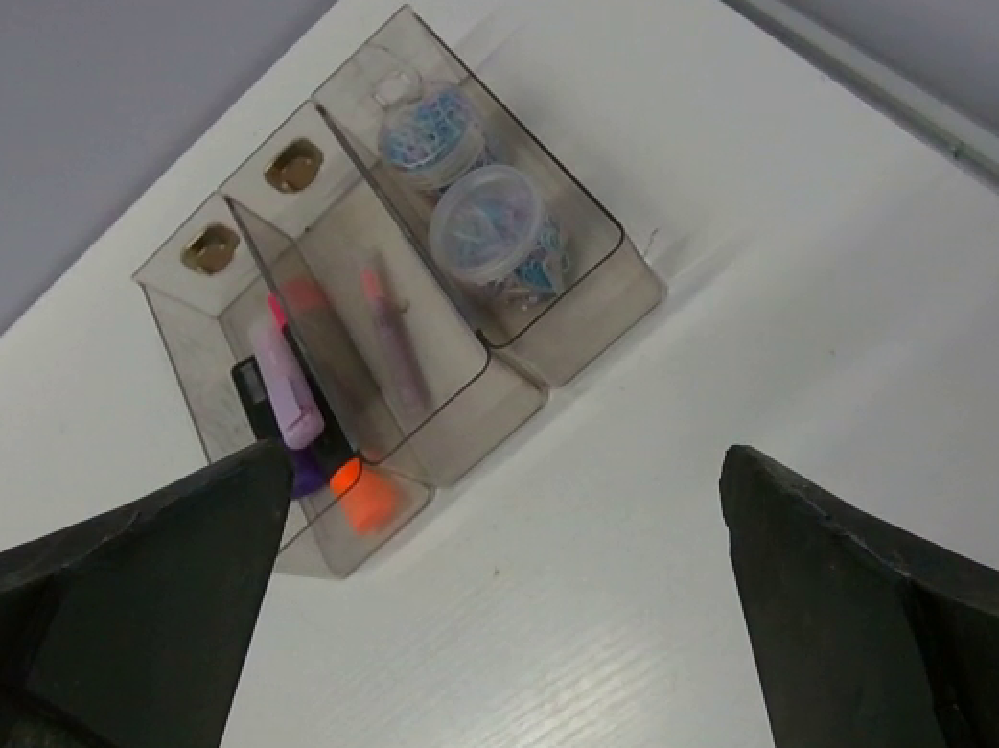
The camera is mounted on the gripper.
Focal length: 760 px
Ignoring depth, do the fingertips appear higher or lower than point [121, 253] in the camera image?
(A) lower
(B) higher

(A) lower

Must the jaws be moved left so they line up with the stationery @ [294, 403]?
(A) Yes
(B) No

(A) Yes

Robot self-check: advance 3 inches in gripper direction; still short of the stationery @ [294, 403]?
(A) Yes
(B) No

(A) Yes

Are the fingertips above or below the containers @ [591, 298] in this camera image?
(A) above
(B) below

(B) below

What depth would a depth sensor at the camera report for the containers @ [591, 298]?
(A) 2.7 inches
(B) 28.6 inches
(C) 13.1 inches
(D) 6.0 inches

(C) 13.1 inches

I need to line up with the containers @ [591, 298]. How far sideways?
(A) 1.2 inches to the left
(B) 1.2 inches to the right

(B) 1.2 inches to the right

